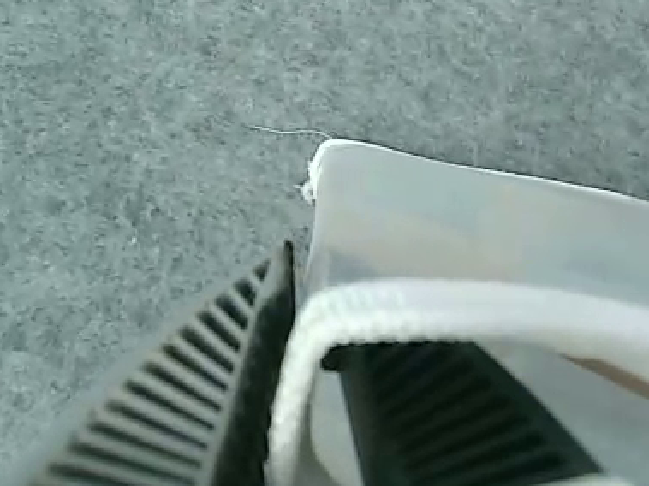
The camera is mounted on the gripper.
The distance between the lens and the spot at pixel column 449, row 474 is 8.8 cm.
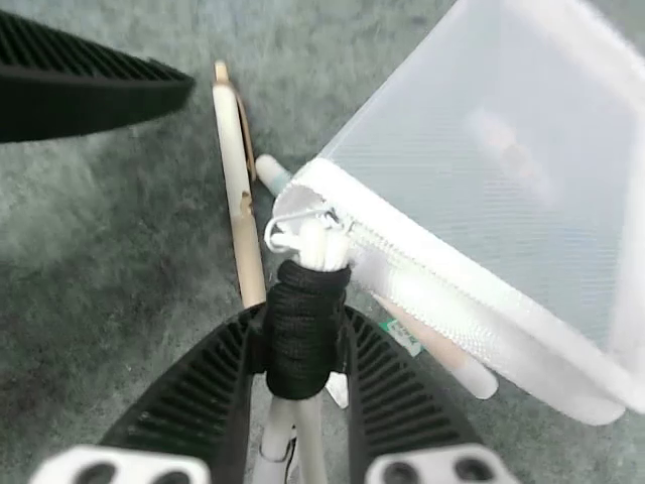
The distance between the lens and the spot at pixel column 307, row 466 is 12.5 cm.
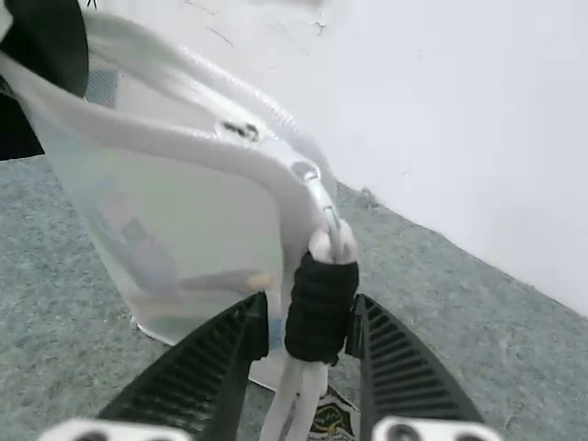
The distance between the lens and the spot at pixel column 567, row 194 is 38.6 cm.
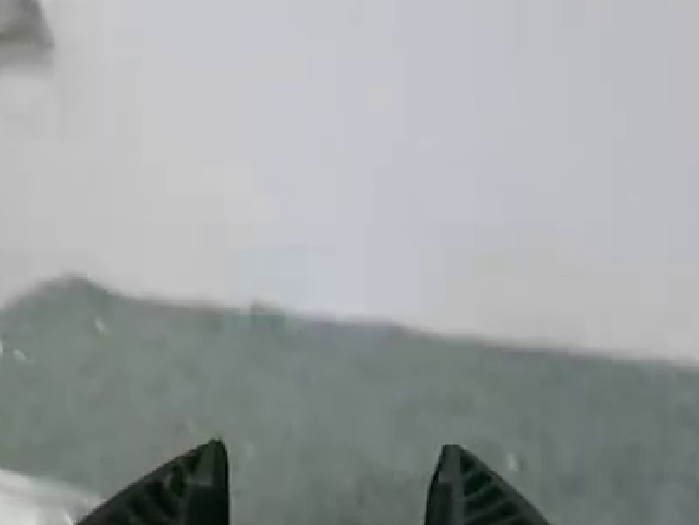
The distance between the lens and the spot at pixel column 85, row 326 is 68.2 cm.
